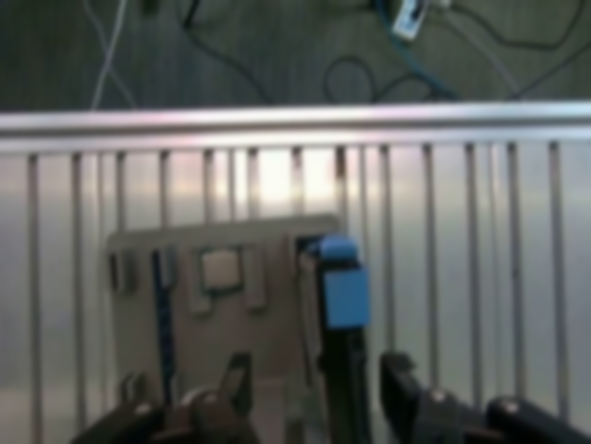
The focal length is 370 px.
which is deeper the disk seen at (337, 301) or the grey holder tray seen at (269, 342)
grey holder tray
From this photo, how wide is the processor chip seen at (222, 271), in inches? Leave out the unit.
1.2
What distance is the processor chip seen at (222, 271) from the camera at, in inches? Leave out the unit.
12.3
